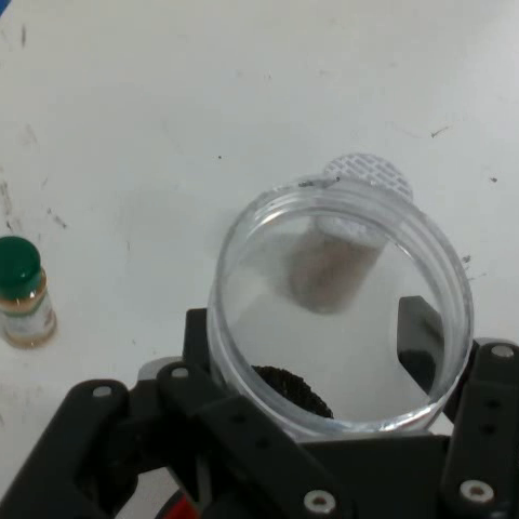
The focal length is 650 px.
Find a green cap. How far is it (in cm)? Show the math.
Pixel: (10, 262)
Edges: (10, 236), (10, 298)
Size in the image = 298 - 236 = 62 px
Real size ≈ 4.0 cm
Distance from the camera = focal length · real size / size in the image = 650 · 4.0 / 62 = 41.9 cm
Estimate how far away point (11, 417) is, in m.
0.458
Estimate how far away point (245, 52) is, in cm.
67.1
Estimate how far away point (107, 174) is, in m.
0.575
